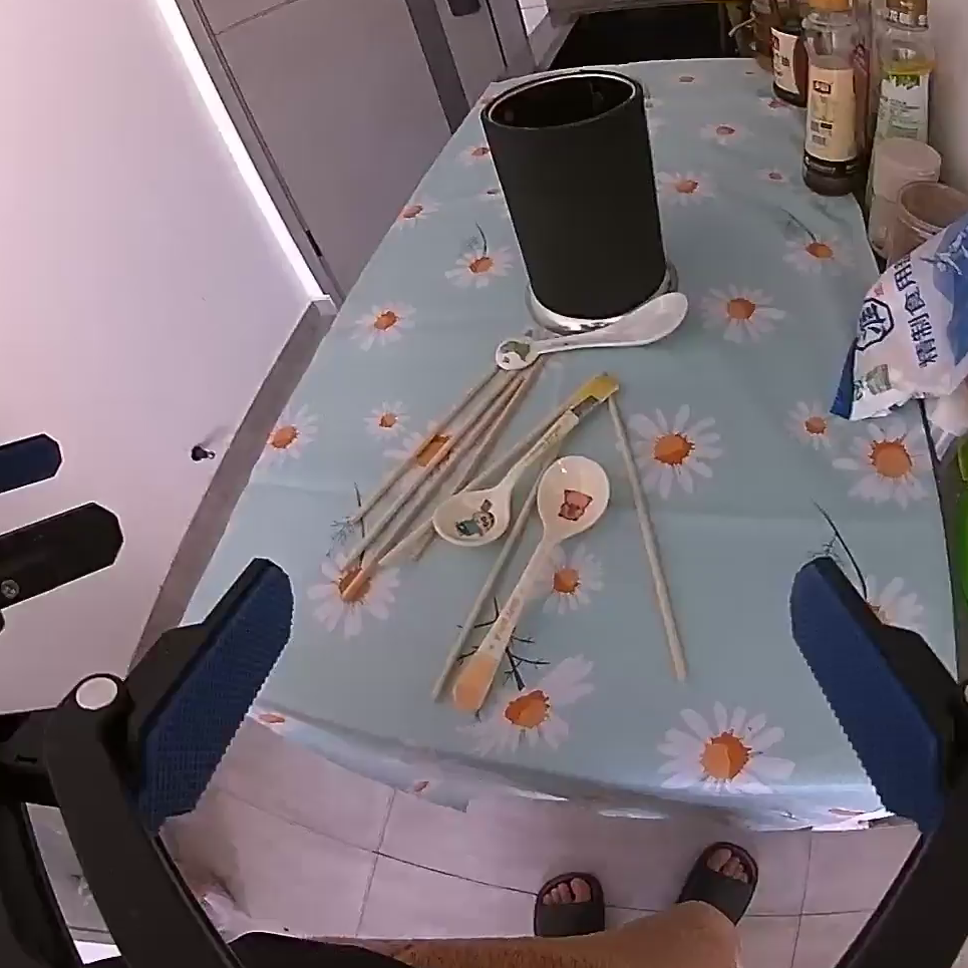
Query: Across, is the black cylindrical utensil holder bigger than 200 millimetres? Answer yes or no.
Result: No
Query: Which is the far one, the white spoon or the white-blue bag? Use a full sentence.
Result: Of the white spoon and the white-blue bag, the camera is farther from the white spoon.
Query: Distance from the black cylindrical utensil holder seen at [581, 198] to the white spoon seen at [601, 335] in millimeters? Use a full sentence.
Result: The distance separating the white spoon and the black cylindrical utensil holder is roughly 105 millimetres.
